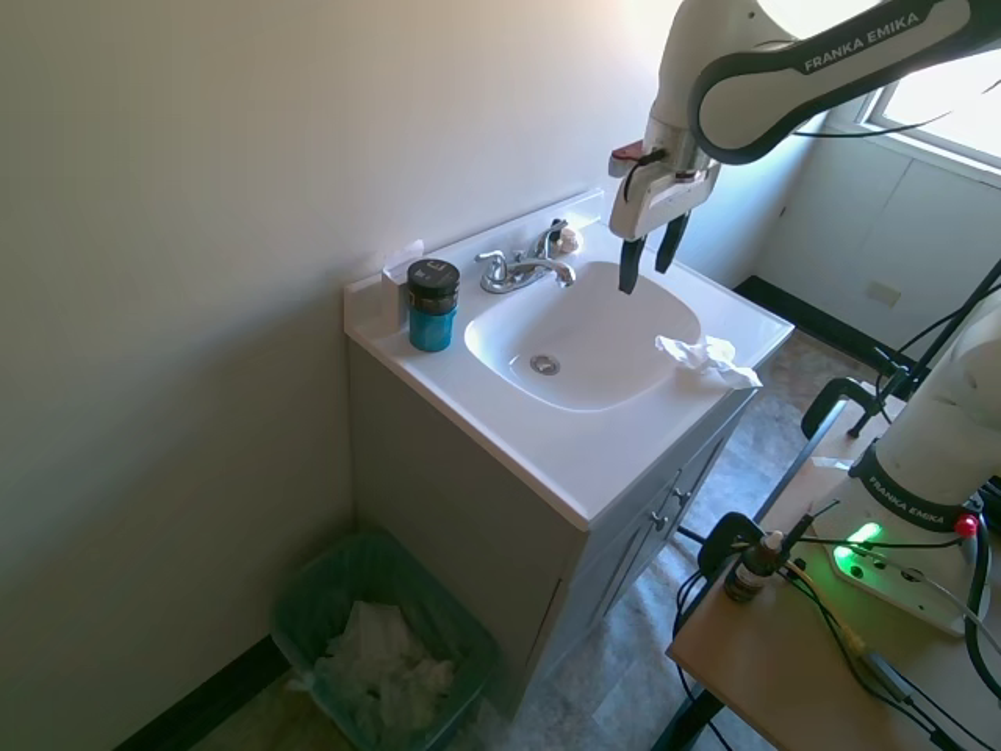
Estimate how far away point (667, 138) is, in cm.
70.7
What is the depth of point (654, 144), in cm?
72.3
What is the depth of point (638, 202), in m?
0.710
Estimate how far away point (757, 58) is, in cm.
55.4
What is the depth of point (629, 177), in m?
0.697
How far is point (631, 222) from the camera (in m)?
0.724
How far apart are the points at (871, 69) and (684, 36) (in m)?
0.203
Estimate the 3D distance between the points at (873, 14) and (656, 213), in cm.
29.0
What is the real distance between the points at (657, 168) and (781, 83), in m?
0.191
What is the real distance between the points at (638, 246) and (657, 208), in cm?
5.2
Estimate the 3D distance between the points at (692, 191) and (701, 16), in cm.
21.1
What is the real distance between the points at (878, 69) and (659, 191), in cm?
25.6
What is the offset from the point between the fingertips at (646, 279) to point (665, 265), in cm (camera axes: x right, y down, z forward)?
3.1, -2.3, 1.6
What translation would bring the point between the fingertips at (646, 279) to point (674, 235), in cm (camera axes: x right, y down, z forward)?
3.5, -5.8, -1.5
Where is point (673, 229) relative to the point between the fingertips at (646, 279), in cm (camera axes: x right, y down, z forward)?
3.2, -6.6, -1.8
